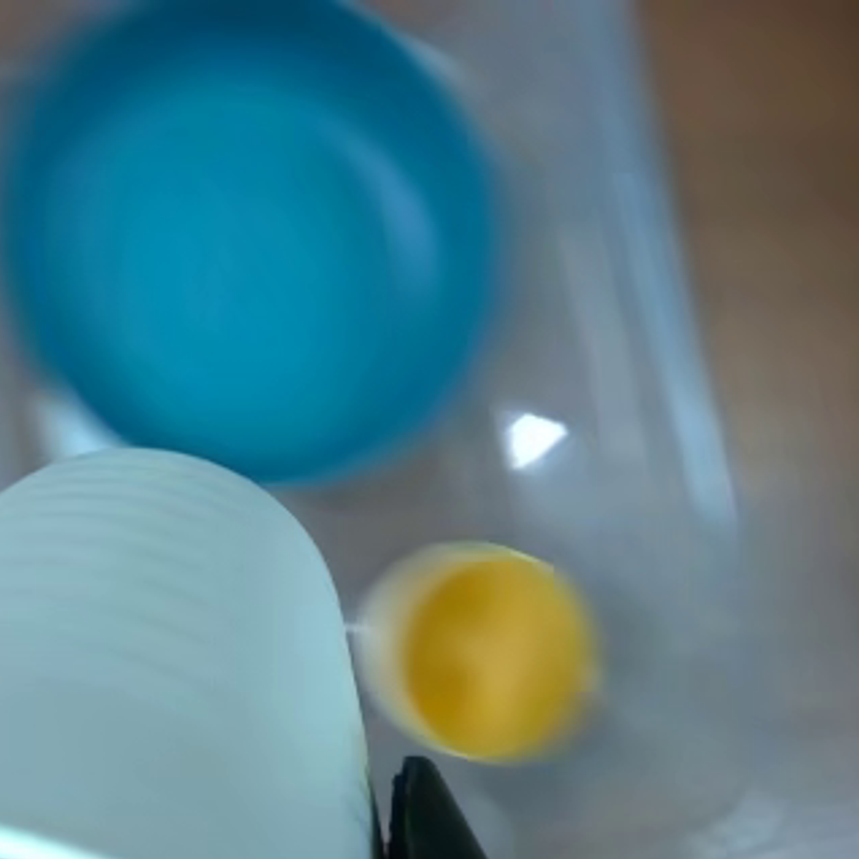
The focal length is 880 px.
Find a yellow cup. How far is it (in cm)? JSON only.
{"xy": [474, 625], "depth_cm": 29.7}
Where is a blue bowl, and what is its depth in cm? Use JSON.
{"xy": [252, 239], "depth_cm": 38.7}
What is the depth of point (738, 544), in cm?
45.6
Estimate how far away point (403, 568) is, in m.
0.416
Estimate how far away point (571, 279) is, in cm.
44.8
